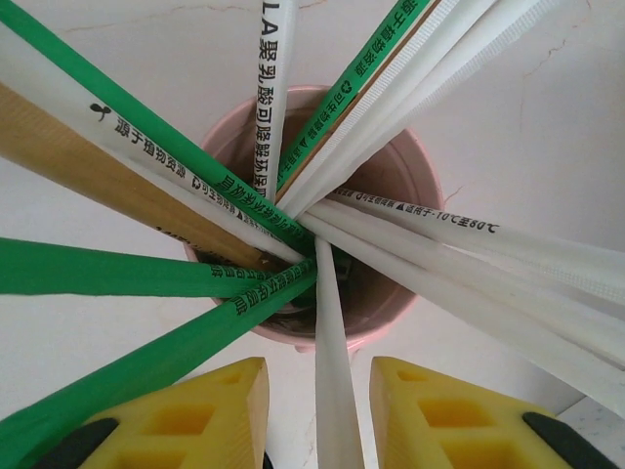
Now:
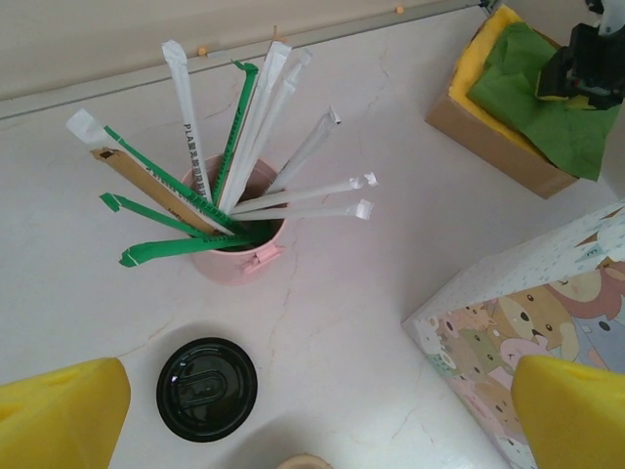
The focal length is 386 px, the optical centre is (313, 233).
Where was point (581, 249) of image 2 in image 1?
out of view
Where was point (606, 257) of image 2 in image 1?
out of view
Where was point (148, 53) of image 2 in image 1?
out of view
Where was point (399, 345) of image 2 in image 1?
out of view
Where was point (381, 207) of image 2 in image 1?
[532, 233]
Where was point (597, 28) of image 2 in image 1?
out of view
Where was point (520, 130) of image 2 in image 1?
out of view
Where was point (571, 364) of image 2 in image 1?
on the gripper
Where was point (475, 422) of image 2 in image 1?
out of view
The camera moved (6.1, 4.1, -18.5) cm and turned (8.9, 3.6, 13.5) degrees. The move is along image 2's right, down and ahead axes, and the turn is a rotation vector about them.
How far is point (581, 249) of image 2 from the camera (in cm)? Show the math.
In image 1: out of view, so can't triangulate
Depth by eye ≈ 23.3 cm
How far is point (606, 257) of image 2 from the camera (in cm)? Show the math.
In image 1: out of view, so can't triangulate
Depth by eye ≈ 20.6 cm
